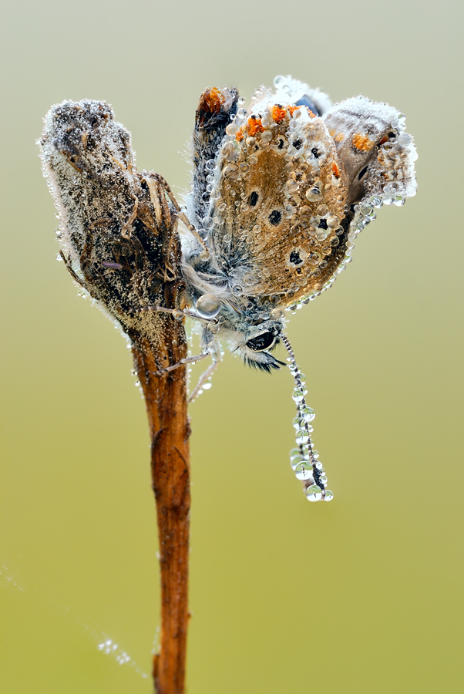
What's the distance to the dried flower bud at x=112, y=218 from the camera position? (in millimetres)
36
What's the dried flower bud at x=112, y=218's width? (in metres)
0.007
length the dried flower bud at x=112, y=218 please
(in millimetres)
15
